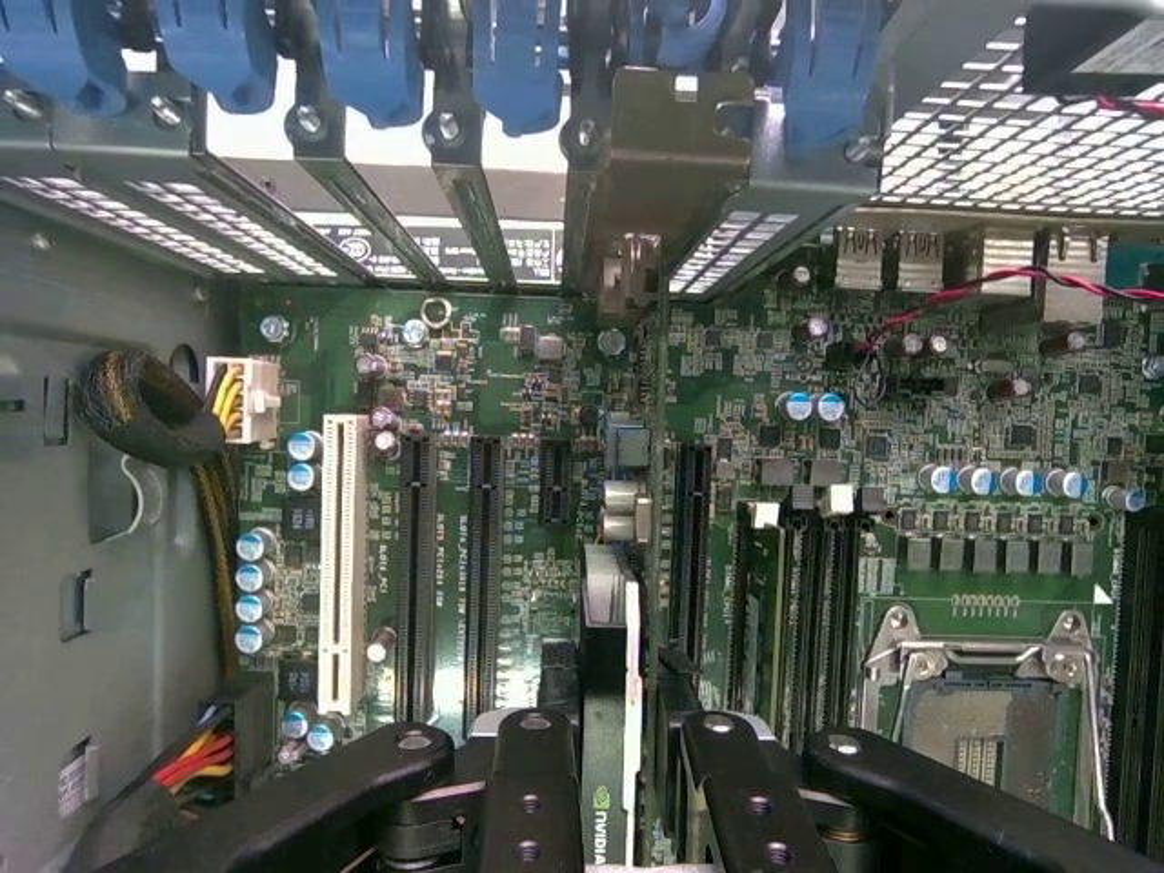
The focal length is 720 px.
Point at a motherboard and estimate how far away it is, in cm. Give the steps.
Position in the image: (866, 508)
Edge pixels: (241, 584), (1126, 526)
Span in pixels = √((1126 − 241)² + (584 − 526)²) = 887 px
True span ≈ 27.3 cm
Distance = focal length × true span ÷ span in pixels = 720 × 27.3 ÷ 887 = 22.2 cm
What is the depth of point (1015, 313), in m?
0.202
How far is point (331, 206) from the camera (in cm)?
13.4
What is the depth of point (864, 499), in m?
0.210
